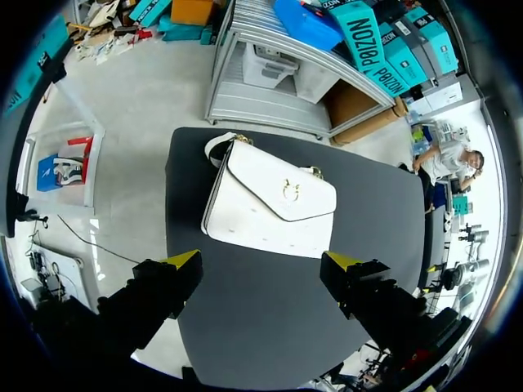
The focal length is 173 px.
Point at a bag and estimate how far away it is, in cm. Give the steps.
Pixel: (270, 208)
Edge pixels: (259, 249), (288, 162)
Size in pixels = √((288 - 259)² + (249 - 162)²) = 92 px
True size ≈ 12.8 cm
Depth = focal length × true size / size in pixels = 173 × 12.8 / 92 = 24.1 cm
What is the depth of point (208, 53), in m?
1.10
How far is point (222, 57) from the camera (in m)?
0.51
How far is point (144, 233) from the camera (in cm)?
83.0
